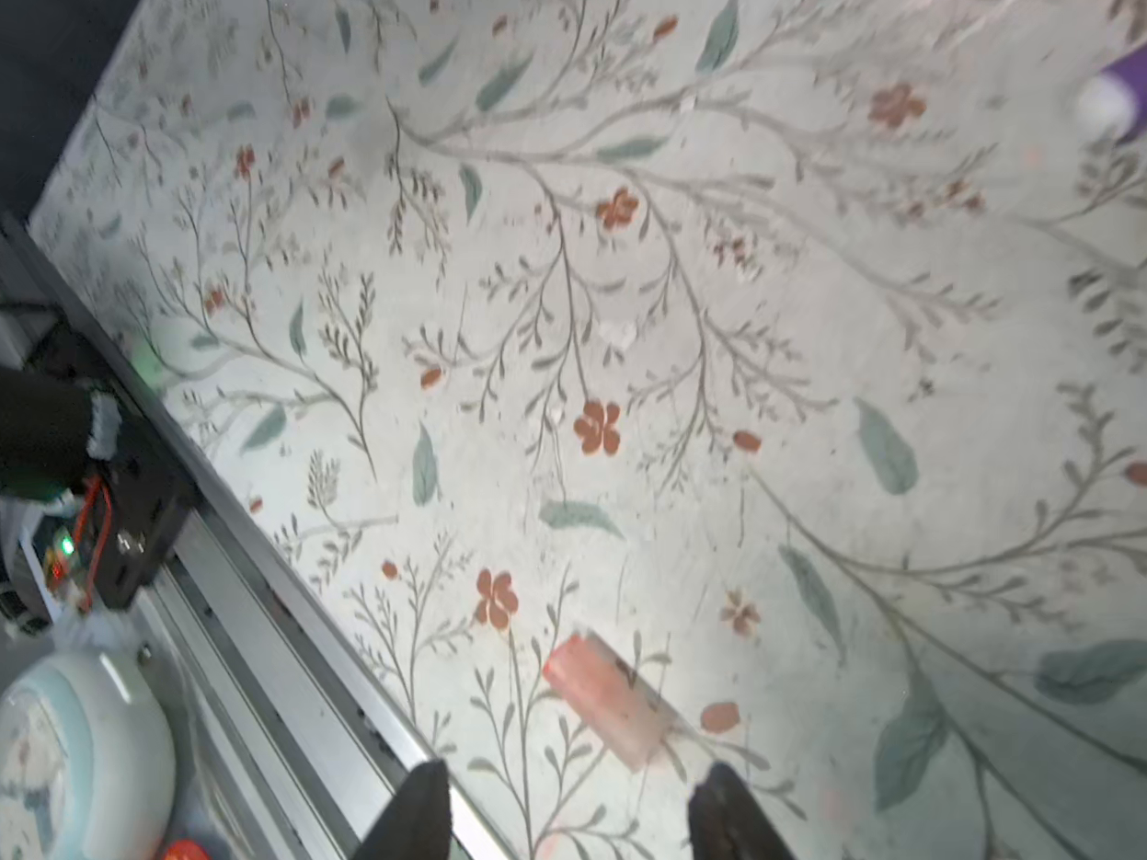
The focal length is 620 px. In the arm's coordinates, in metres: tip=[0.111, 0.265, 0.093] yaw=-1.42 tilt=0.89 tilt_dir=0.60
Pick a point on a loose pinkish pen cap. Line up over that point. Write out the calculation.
Loose pinkish pen cap: pixel (607, 701)
Spot straight below the gripper: (716, 738)
Error right in the picture ≈ -0.026 m
Error up in the picture ≈ 0.009 m
Picture right, in the arm's axes = (cos(yaw), sin(yaw)) = (cos(-1.42), sin(-1.42)) = (0.150, -0.989)
Picture up, in the arm's axes = (-sin(yaw), cos(yaw)) = (0.989, 0.150)
Move = error right × picture right + error up × picture up = -0.026 × (0.150, -0.989) + 0.009 × (0.989, 0.150) = (0.005, 0.027) m
New position = tip + move = (0.111, 0.265) + (0.005, 0.027) = (0.116, 0.292) m
Distance to move = √(0.005² + 0.027²) = 0.027 m
Already lined up (within 0.02 m)? 0.027 ≥ 0.02, so no
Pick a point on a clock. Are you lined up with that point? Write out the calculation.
Clock: pixel (57, 786)
Spot straight below the gripper: (716, 738)
Error right in the picture ≈ -0.265 m
Error up in the picture ≈ -0.025 m
Picture right, in the arm's axes = (cos(yaw), sin(yaw)) = (cos(-1.42), sin(-1.42)) = (0.150, -0.989)
Picture up, in the arm's axes = (-sin(yaw), cos(yaw)) = (0.989, 0.150)
Move = error right × picture right + error up × picture up = -0.265 × (0.150, -0.989) + (-0.025) × (0.989, 0.150) = (-0.064, 0.258) m
New position = tip + move = (0.111, 0.265) + (-0.064, 0.258) = (0.047, 0.523) m
Distance to move = √((-0.064)² + 0.258²) = 0.266 m
Lined up (within 0.02 m)? 0.266 ≥ 0.02, so no
